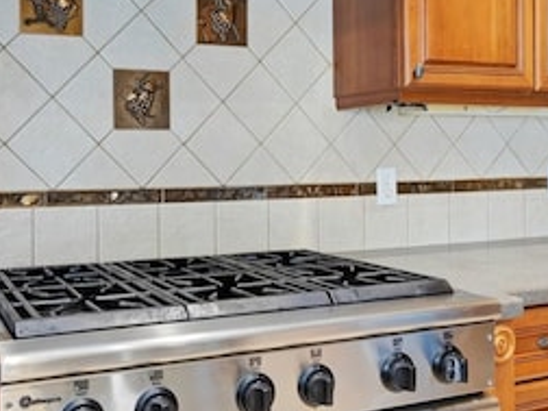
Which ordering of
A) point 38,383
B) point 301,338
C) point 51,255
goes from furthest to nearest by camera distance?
point 51,255 → point 301,338 → point 38,383

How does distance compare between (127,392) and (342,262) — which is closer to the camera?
(127,392)

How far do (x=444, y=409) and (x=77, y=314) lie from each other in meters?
0.77

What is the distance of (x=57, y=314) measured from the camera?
1.23 m

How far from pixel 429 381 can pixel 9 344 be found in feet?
2.70

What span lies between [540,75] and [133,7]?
1.17 meters

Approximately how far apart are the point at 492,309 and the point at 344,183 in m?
0.73

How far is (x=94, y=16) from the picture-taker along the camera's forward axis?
1.80 metres

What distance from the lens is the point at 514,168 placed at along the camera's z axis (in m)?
2.55

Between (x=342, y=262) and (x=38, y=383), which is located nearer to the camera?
(x=38, y=383)

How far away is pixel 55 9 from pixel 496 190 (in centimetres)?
156

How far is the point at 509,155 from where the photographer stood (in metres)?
2.54

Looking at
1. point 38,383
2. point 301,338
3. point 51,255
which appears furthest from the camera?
point 51,255

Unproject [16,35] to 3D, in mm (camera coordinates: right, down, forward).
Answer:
(-638, -420, 1700)

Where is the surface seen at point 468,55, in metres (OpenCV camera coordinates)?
(0.52, -0.41, 2.01)

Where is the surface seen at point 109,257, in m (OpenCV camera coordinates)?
(-0.43, 0.13, 1.85)

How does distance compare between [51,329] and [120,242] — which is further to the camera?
[120,242]

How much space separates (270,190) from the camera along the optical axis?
2.08m

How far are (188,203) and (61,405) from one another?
90 centimetres

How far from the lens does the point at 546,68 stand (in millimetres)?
2154

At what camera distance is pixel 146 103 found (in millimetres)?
1879

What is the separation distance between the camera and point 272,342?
4.23ft

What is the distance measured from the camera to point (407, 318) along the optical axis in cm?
145
